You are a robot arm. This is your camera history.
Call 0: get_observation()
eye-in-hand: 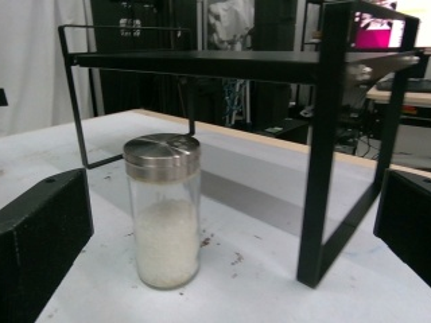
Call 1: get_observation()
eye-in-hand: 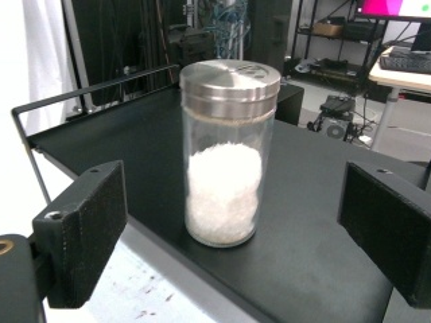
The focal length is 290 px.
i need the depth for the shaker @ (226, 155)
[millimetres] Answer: 143 millimeters.
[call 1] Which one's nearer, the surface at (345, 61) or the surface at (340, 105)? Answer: The surface at (340, 105).
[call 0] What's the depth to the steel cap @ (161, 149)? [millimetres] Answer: 175 millimeters.
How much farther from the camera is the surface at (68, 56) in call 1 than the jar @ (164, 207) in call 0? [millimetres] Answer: 1535 millimeters.
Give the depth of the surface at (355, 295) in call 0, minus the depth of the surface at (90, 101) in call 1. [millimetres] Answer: -1746 millimeters.
